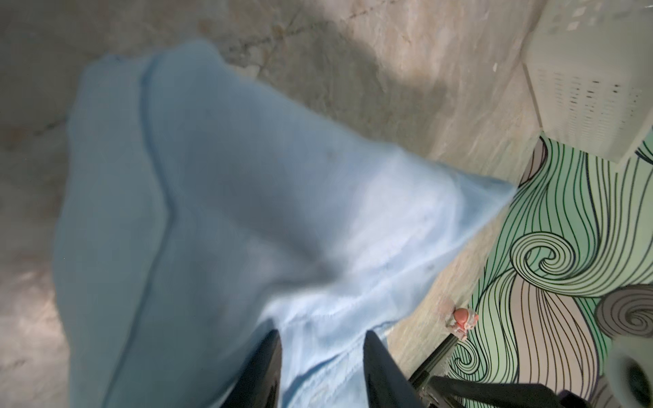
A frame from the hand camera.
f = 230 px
The gripper is lined up with the white perforated basket @ column 588, row 55 once it moves 23.2 cm right and 11.0 cm up.
Along the camera's viewing axis, the white perforated basket @ column 588, row 55 is 19.7 cm out.
